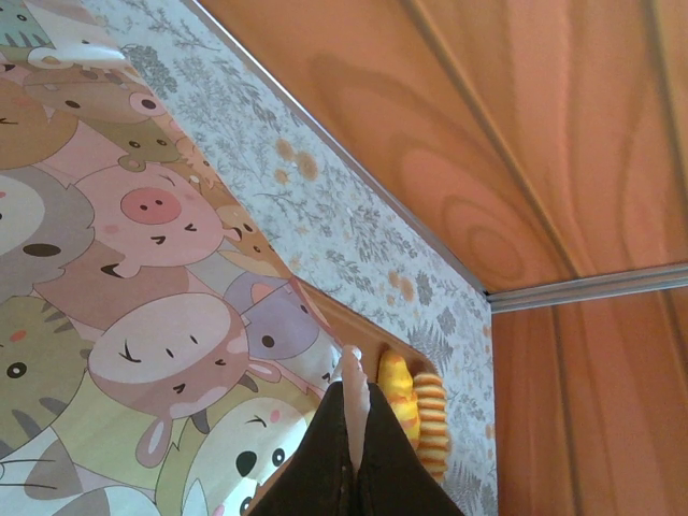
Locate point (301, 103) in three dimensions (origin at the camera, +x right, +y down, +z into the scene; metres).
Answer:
(-0.060, -0.214, 0.584)

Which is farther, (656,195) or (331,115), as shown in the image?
(656,195)

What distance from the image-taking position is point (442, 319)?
0.746 meters

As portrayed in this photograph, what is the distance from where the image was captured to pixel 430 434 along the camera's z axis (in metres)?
0.558

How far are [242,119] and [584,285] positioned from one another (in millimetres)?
779

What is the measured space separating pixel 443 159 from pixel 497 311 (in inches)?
19.04

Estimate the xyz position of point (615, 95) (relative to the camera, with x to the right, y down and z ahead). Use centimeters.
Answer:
(34.0, -20.3, 52.0)

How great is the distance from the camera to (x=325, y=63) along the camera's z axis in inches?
21.02

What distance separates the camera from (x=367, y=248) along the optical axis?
610mm

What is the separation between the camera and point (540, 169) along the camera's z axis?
0.649 metres

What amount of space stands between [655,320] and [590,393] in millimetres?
185

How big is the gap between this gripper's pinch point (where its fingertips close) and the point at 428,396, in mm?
524

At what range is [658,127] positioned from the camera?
0.549 metres

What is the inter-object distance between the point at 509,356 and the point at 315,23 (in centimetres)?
77.2

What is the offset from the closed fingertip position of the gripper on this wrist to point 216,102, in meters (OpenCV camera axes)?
(-0.138, -0.197, 0.349)

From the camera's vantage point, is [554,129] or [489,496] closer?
[554,129]

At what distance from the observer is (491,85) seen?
53.6cm

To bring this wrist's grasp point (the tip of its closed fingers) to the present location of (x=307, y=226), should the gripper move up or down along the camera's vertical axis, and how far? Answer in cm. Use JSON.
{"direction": "up", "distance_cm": 7.1}

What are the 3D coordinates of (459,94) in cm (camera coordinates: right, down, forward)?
(15.2, -21.6, 55.2)

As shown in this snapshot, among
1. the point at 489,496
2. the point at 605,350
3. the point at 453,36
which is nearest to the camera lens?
the point at 453,36

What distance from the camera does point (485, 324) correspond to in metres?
0.903

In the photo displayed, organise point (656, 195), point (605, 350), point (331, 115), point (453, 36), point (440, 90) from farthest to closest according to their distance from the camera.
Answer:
1. point (605, 350)
2. point (656, 195)
3. point (331, 115)
4. point (440, 90)
5. point (453, 36)

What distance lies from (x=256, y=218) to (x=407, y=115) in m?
0.280

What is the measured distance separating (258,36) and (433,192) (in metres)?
0.374

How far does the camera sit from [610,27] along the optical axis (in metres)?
0.453

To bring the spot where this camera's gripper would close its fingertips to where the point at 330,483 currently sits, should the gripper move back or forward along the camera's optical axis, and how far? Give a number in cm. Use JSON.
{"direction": "back", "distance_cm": 4.0}

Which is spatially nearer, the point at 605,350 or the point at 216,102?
the point at 216,102
